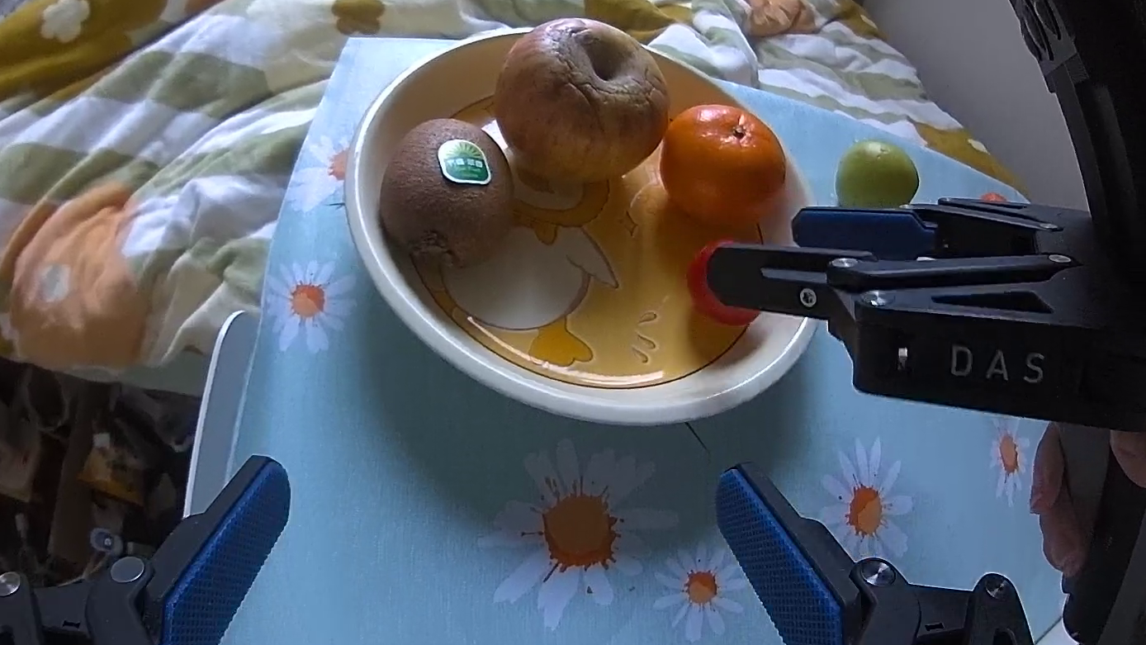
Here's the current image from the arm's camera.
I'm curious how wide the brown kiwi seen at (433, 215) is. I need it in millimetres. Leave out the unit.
46
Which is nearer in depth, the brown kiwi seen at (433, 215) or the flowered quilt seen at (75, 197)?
brown kiwi
